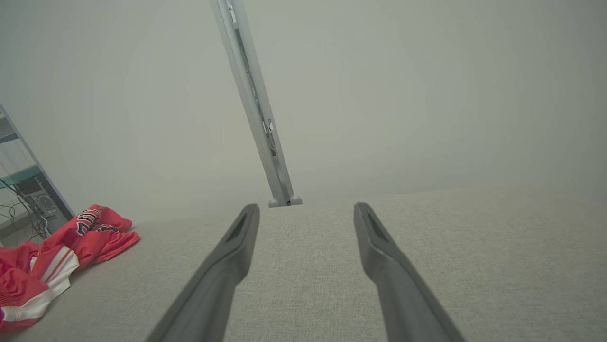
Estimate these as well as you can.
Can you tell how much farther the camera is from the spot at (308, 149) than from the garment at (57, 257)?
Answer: Around 32.8 cm
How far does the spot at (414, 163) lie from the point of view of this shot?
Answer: Around 64.0 cm
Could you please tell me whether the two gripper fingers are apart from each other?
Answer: Yes, they are apart.
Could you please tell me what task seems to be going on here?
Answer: A gripper seems to be getting ready to handle a piece of clothing lying on a surface.
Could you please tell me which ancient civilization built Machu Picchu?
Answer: The Inca civilization
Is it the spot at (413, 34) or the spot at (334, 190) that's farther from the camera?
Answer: The spot at (334, 190)
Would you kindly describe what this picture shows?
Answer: Two grey gripper fingers reach over a light grey textured surface, with a crumpled red and white cloth item on the left and a metal post against a pale wall behind.
